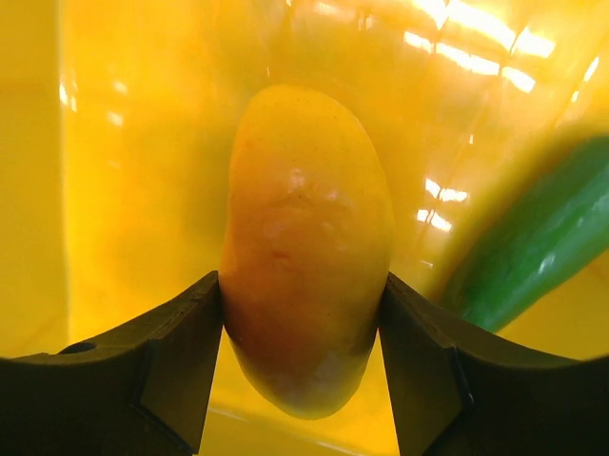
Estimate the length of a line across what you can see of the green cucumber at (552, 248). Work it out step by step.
Actual size ~ 3.0 cm
Opposite edges: (511, 207), (576, 272)
Apparent size = sqrt((576 - 511)**2 + (272 - 207)**2) = 92 px
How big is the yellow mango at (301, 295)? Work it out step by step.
Actual size ~ 11.2 cm
Opposite edges: (289, 414), (322, 94)
Apparent size = sqrt((322 - 289)**2 + (414 - 94)**2) = 322 px
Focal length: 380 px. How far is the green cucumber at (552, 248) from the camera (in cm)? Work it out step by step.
Depth = focal length * actual size / apparent size = 380 * 3.0 / 92 = 12.4 cm
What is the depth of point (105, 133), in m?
0.157
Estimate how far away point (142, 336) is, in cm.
8.3
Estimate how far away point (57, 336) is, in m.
0.207
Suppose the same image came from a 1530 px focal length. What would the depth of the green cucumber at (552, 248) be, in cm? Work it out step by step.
Depth = focal length * actual size / apparent size = 1530 * 3.0 / 92 = 49.9 cm
